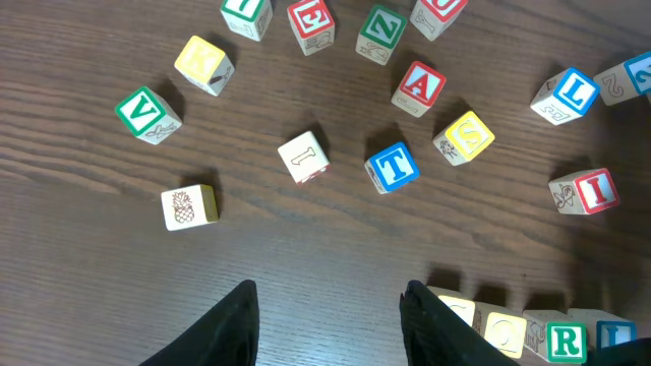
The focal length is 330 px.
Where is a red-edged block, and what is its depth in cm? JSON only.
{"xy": [595, 186], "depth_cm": 25.6}
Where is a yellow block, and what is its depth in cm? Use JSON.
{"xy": [199, 59], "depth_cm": 25.7}
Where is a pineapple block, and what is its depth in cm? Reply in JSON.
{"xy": [188, 202], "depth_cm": 24.7}
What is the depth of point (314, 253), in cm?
27.7
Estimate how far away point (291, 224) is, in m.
0.279
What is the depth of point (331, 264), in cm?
27.7
